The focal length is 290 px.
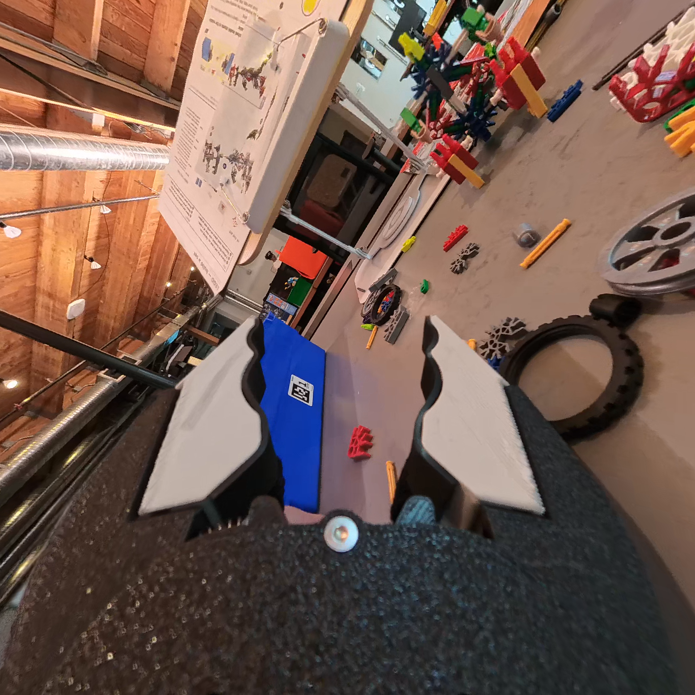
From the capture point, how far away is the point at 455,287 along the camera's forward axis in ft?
0.649

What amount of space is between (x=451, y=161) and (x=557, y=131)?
6.6 centimetres

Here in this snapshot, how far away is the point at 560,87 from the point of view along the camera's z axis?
0.199 m

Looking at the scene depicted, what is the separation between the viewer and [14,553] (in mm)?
4022

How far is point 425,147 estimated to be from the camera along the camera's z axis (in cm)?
48.7

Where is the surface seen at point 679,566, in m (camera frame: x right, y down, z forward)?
(0.071, 0.047, 0.062)

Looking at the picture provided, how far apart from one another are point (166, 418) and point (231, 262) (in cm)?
37.0

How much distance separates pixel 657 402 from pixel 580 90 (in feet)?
0.674

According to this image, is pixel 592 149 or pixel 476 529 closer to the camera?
pixel 476 529

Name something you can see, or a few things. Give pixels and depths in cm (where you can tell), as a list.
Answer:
- grey spoked wheel (654, 244): 9.0 cm
- instruction board (240, 123): 36.8 cm
- black rubber tyre (571, 376): 10.1 cm
- built toy model (462, 93)
- marker sticker (297, 395): 32.1 cm
- short orange rod (391, 485): 15.6 cm

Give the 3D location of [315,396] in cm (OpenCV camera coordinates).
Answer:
(-3.8, 5.7, 34.0)

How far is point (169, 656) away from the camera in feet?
0.127

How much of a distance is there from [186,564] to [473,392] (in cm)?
7.8

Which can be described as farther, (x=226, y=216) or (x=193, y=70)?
(x=193, y=70)

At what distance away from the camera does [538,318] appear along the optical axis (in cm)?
12.5

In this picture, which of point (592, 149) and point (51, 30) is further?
point (51, 30)

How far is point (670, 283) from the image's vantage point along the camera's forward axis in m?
0.079

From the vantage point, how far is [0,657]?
349.1 cm
